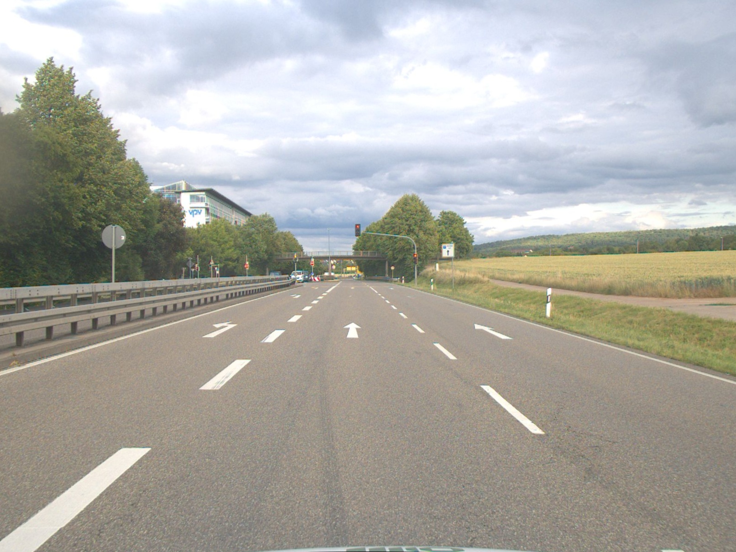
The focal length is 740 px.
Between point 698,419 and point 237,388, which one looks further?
point 237,388

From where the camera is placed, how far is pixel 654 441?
6.74 metres

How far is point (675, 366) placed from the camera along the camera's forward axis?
1210 cm

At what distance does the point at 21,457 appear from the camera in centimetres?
601

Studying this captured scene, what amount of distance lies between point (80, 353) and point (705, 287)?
94.0 feet

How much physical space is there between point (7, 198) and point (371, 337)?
27830 millimetres

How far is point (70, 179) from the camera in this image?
43.5 meters

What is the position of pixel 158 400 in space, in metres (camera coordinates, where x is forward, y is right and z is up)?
(8.68, -2.44, -1.38)

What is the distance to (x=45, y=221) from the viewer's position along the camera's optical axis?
130ft

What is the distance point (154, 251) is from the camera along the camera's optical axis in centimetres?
6859

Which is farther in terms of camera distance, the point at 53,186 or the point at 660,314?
the point at 53,186

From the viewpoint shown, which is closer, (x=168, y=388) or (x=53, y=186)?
(x=168, y=388)

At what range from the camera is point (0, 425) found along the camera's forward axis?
286 inches

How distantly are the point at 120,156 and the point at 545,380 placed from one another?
44.5m

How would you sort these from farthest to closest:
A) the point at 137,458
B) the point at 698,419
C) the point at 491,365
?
the point at 491,365 > the point at 698,419 > the point at 137,458

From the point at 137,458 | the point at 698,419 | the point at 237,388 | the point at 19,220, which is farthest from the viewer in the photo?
the point at 19,220

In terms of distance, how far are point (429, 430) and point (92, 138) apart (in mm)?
43949

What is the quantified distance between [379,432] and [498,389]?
9.83 ft

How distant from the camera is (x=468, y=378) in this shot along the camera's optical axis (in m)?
10.6

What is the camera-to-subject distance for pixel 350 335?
17373 mm

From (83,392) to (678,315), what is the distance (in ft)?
64.8

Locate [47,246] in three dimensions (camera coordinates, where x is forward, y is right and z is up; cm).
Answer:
(4398, -1902, 167)

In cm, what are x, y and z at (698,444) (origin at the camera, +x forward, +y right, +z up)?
(666, 295, -144)
